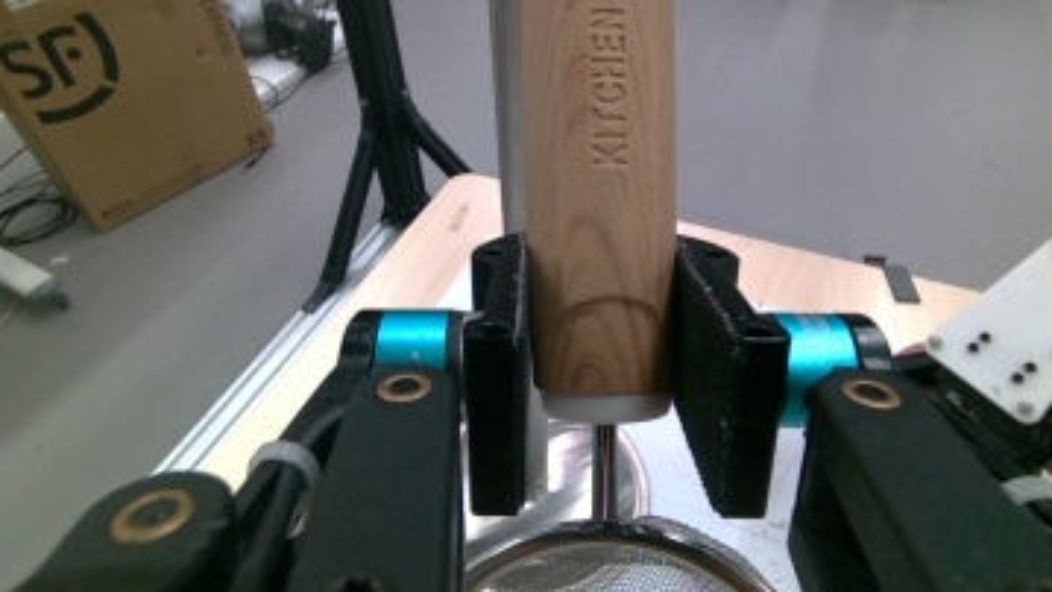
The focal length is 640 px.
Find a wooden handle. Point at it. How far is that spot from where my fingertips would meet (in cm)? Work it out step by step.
Where the fingertips would meet: pixel (590, 300), depth ~ 11.4 cm
Wooden handle: pixel (599, 1), depth ~ 9.0 cm
Ahead = object depth - fingertip depth = 9.0 - 11.4 = -2.4 cm
Right of the fingertips ~ -0.1 cm
Down from the fingertips ~ -4.4 cm
Distance = sqrt(ahead**2 + right**2 + down**2) = sqrt((-2.4)**2 + (-0.1)**2 + (-4.4)**2) = 5.0 cm
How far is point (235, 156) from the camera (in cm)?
174.9
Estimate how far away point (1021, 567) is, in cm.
4.7
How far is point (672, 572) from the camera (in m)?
0.09
